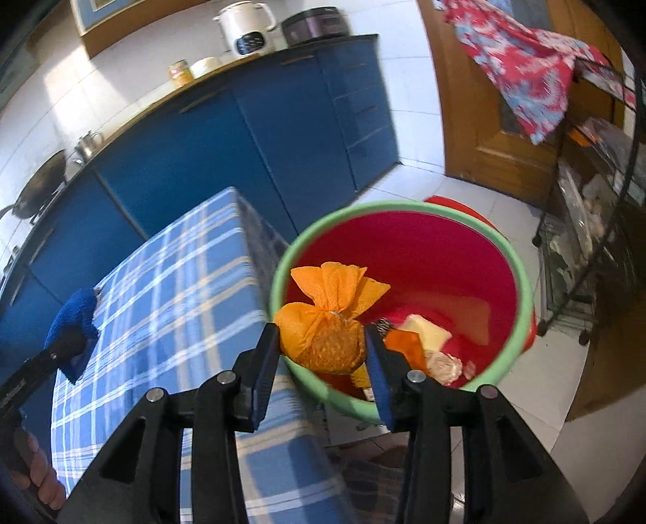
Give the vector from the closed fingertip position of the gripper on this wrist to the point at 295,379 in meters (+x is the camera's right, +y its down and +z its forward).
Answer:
(-0.022, 0.053, 0.052)

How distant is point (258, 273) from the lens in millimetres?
272

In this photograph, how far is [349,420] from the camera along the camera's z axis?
0.348m

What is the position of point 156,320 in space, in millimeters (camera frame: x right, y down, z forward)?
(-203, 66, 251)

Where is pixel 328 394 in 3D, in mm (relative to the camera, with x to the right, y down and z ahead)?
(5, 93, 163)

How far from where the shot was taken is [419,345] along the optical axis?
1.127ft

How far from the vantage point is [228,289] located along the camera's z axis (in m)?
0.246

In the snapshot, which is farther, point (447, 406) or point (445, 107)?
point (445, 107)

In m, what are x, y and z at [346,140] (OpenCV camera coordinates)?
(0.110, -0.559, 0.989)

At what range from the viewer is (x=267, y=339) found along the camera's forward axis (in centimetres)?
10.0

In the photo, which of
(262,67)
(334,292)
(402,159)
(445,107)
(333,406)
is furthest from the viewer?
(402,159)

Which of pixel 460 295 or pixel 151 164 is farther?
pixel 151 164

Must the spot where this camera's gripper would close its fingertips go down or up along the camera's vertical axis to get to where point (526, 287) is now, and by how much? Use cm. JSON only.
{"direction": "up", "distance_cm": 1.9}

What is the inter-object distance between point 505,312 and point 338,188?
38.85 inches

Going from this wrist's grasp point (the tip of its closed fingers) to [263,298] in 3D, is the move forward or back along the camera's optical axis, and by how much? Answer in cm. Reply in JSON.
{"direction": "forward", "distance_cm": 10.6}

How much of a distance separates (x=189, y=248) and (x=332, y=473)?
0.334 metres

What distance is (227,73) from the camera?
0.543m

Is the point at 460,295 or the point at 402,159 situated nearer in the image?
the point at 460,295

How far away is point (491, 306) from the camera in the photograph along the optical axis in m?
0.232

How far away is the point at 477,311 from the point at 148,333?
0.419 metres

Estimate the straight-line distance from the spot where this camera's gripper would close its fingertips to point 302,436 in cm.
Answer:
7.6

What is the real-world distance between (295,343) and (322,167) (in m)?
0.975

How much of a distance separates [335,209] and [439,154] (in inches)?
25.13

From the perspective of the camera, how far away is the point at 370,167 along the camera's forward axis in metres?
1.170

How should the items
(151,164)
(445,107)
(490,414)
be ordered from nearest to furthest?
(490,414) → (151,164) → (445,107)

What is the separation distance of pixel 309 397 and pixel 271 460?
6.5 centimetres

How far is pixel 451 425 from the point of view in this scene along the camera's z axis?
0.061m
